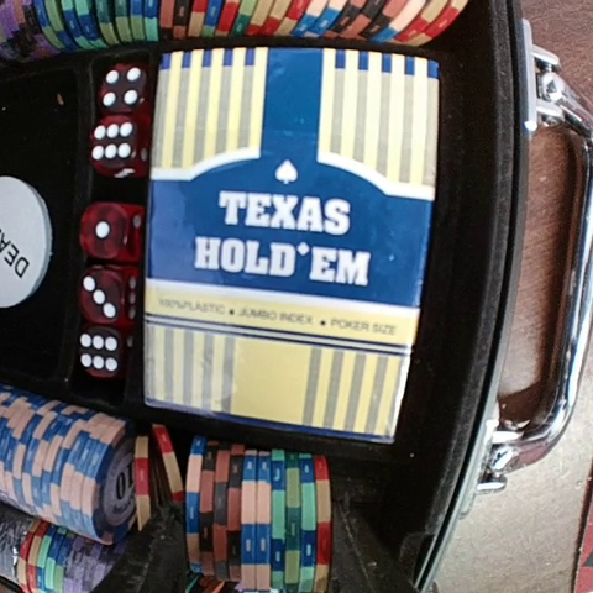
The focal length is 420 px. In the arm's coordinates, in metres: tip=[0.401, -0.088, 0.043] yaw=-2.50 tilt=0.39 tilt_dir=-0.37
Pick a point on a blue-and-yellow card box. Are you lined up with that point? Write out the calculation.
Blue-and-yellow card box: pixel (295, 155)
Spot straight below the gripper: (255, 521)
Error right in the image ≈ 0.009 m
Error up in the image ≈ 0.087 m
Image right, in the arm's axes = (cos(yaw), sin(yaw)) = (cos(-2.50), sin(-2.50)) = (-0.801, -0.598)
Image up, in the arm's axes = (-sin(yaw), cos(yaw)) = (0.598, -0.801)
Move = error right * image right + error up * image up = 0.009 * (-0.801, -0.598) + 0.087 * (0.598, -0.801) = (0.045, -0.075) m
Target = tip + move = (0.401, -0.088) + (0.045, -0.075) = (0.446, -0.163) m
Distance to move = sqrt(0.045^2 + (-0.075)^2) = 0.087 m
Lined up (within 0.02 m)? 0.087 >= 0.02, so no
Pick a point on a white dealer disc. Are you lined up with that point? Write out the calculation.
White dealer disc: pixel (5, 231)
Spot straight below the gripper: (255, 521)
Error right in the image ≈ -0.095 m
Error up in the image ≈ 0.077 m
Image right, in the arm's axes = (cos(yaw), sin(yaw)) = (cos(-2.50), sin(-2.50)) = (-0.801, -0.598)
Image up, in the arm's axes = (-sin(yaw), cos(yaw)) = (0.598, -0.801)
Move = error right * image right + error up * image up = -0.095 * (-0.801, -0.598) + 0.077 * (0.598, -0.801) = (0.122, -0.005) m
Target = tip + move = (0.401, -0.088) + (0.122, -0.005) = (0.523, -0.093) m
Distance to move = sqrt(0.122^2 + (-0.005)^2) = 0.122 m
Lined up (within 0.02 m)? 0.122 >= 0.02, so no
